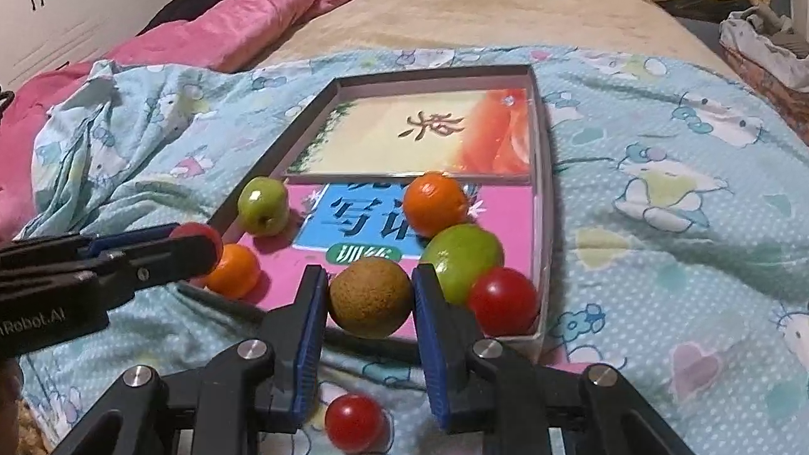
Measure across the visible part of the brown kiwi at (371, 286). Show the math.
Physical size ≈ 2.4 cm
Endpoints: (371, 256), (371, 338)
Apparent size = 338 − 256 = 82 px
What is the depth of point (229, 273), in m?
0.218
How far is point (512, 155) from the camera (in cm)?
27.2
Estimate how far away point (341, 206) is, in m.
0.288
